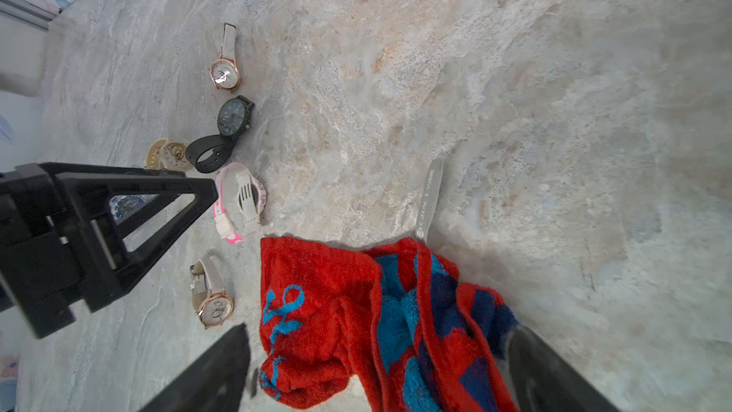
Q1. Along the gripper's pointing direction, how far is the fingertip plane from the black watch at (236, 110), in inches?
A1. Estimated 9.3 in.

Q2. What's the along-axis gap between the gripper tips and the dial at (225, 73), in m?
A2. That'd be 0.258 m.

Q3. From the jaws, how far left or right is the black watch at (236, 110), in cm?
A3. 16.1 cm left or so.

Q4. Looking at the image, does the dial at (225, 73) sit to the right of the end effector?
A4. no

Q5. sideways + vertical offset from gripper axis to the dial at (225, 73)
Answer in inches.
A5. Move the gripper 6.9 in left and 1.9 in up.

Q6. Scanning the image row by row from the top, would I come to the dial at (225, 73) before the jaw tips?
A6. Yes.

